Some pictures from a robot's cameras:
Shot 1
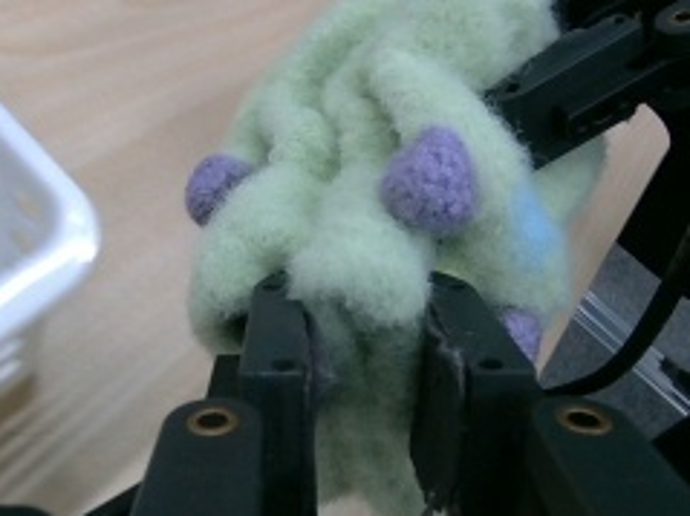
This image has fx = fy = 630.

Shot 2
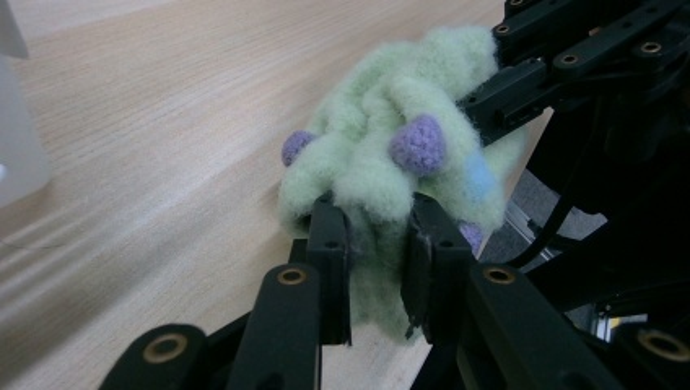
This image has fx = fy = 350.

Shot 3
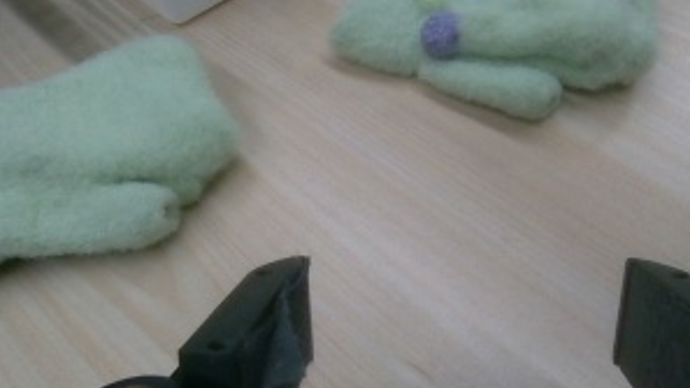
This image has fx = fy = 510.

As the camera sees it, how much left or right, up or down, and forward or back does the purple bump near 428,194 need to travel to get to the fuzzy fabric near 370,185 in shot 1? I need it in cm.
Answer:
left 0.7 centimeters, up 0.2 centimeters and forward 0.7 centimeters
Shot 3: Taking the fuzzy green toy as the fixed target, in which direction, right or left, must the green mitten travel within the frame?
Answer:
right
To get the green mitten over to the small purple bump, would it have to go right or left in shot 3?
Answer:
right
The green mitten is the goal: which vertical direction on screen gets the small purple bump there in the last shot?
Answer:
down
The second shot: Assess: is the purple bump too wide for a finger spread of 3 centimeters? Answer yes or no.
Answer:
no
